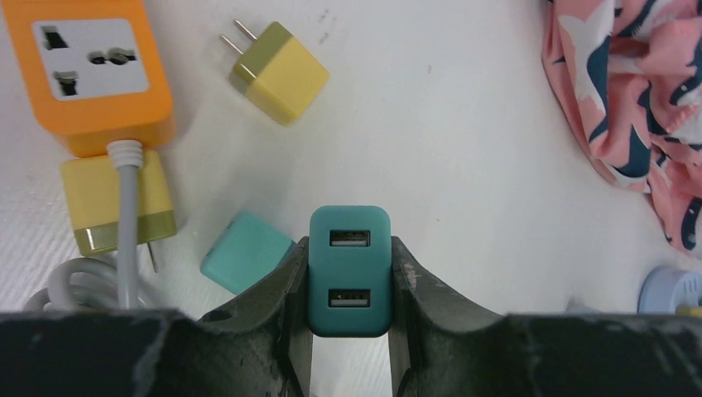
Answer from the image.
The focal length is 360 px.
In a straight line, how far is the teal plug located at 349,260 from the fingertips? Answer in cm.
Answer: 4.2 cm
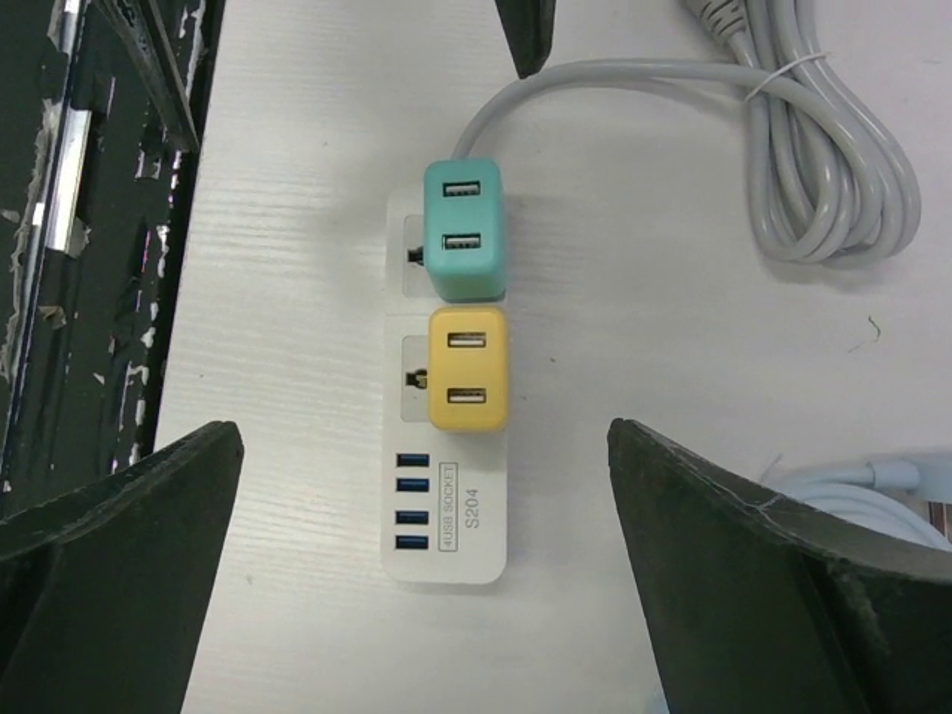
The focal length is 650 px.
In a straight line, how far is the white power strip located at 454,461 from the fingertips? Answer in cm.
Answer: 10.1 cm
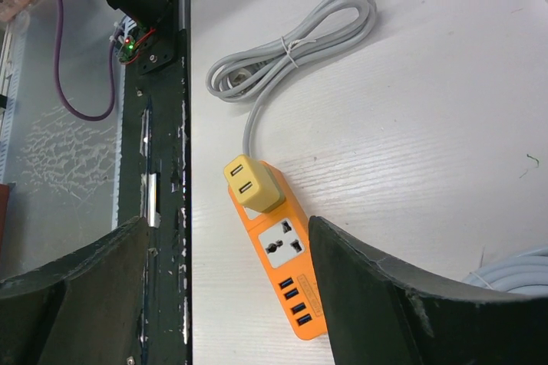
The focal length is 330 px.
In a straight line, how far is the yellow plug from the fingertips? Answer in cm.
Answer: 11.7 cm
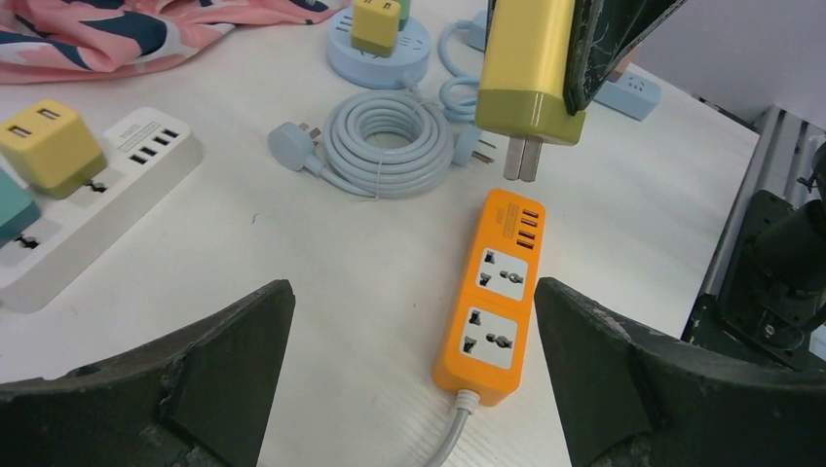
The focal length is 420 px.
In a straight line, how far is the yellow plug located at 50,146 from the fingertips? Answer in cm.
Answer: 23.9 cm
